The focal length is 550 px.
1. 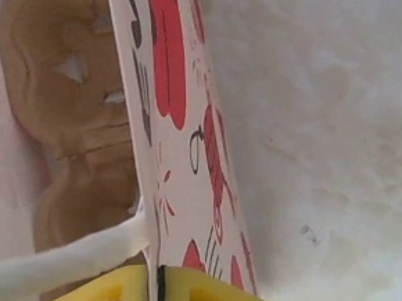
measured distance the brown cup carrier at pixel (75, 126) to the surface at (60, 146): 1.4 cm
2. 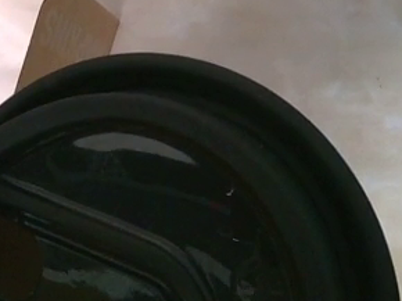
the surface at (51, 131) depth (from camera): 8.6 cm
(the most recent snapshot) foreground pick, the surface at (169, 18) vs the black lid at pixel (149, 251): the black lid at pixel (149, 251)
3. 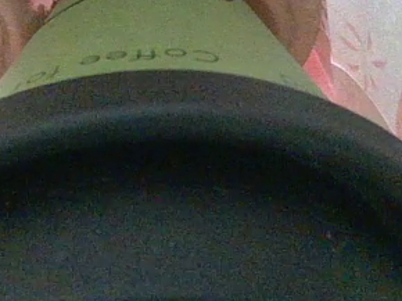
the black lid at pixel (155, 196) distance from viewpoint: 5.7 cm
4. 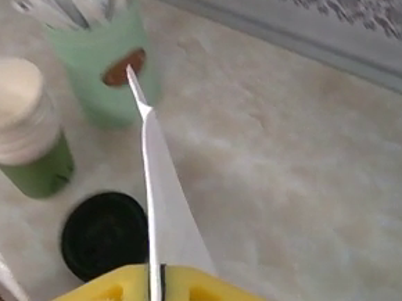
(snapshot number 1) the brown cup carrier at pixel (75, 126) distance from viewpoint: 30.2 cm
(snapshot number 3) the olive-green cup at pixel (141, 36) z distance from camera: 8.1 cm
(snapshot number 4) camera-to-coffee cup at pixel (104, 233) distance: 55.0 cm
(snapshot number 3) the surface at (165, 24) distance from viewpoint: 8.7 cm
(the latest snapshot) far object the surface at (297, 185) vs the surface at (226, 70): the surface at (226, 70)
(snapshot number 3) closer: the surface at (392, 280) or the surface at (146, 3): the surface at (392, 280)
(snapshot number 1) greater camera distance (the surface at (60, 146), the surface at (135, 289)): the surface at (60, 146)
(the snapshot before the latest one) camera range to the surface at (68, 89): 6.0 cm
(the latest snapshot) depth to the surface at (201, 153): 61.9 cm
